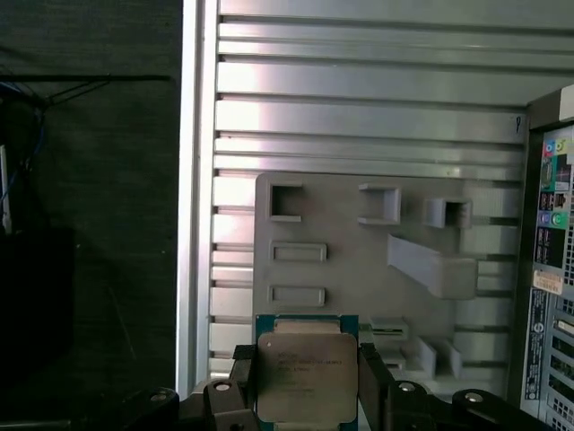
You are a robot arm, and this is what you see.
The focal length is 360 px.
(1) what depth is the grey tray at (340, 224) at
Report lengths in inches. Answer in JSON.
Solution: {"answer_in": 14.8}
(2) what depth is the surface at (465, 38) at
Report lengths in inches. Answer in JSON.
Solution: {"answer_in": 14.5}
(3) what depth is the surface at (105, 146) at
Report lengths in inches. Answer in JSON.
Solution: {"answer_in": 48.0}
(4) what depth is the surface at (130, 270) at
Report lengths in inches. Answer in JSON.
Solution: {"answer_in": 48.6}
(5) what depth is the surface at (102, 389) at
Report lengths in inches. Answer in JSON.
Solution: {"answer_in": 49.7}
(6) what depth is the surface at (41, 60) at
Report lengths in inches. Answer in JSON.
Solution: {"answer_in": 47.6}
